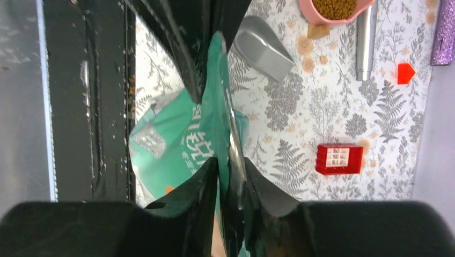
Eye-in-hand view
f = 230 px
Would the pink bowl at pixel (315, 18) remain out ahead of the end effector after it moves 80 cm forward?
No.
Looking at this frame, should the TCP go left to align with the metal scoop?
No.
depth from camera for the metal scoop
About 45.7 cm.
Sideways, where's the pink bowl compared to the fingertips?
Right: 16.4 cm.
